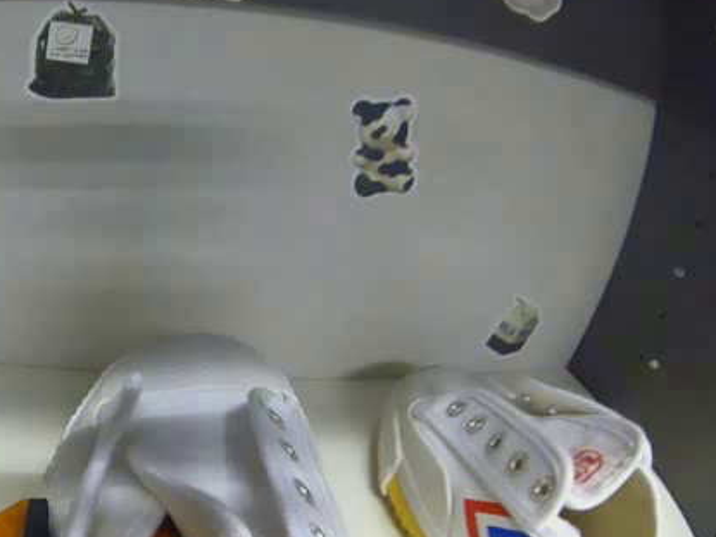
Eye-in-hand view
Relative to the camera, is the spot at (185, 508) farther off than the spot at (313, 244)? no
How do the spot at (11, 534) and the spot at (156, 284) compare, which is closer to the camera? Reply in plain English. The spot at (11, 534).
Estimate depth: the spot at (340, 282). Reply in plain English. I'd estimate 11.5 inches.
